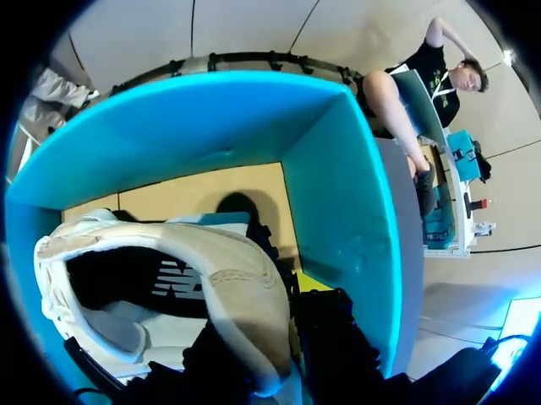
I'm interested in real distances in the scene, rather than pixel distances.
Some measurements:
Measured point to point, the point at (263, 221) and the point at (360, 102) are 77.7 cm apart.
Measured point to point, the point at (274, 133) and the point at (401, 134) are 66.3 cm apart.
Measured point to point, the point at (379, 104) and the point at (137, 143) are 70.0 cm apart.
From the viewpoint of this photo, the point at (263, 221) is 20.2 cm away.
The range from the camera to the point at (137, 143) is 8.6 cm.
